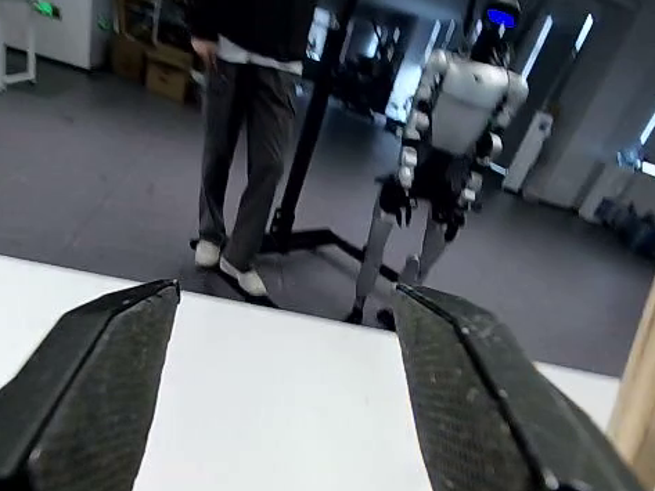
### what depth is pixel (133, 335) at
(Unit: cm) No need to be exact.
7 centimeters

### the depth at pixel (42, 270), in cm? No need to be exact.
38 centimeters

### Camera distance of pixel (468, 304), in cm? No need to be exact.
8 centimeters

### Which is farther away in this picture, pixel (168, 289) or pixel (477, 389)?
pixel (168, 289)

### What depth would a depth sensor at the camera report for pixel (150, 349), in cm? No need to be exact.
8 centimeters

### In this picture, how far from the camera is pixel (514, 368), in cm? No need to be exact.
6 centimeters

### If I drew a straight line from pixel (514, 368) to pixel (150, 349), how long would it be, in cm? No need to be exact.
7 centimeters

